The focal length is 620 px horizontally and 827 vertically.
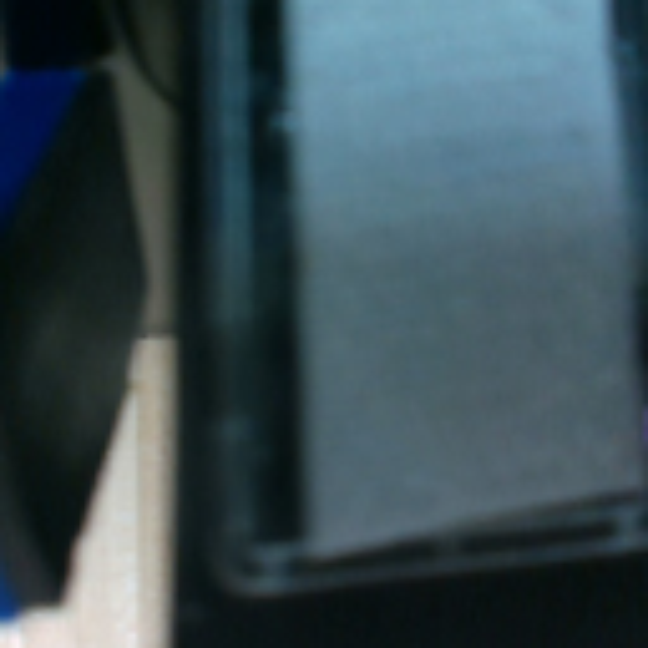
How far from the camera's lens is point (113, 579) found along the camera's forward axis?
0.602 ft

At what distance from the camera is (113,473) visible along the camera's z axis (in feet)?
0.61

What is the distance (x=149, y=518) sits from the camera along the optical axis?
0.19 meters

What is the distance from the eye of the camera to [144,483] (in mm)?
187

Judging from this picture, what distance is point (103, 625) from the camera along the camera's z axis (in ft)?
0.60
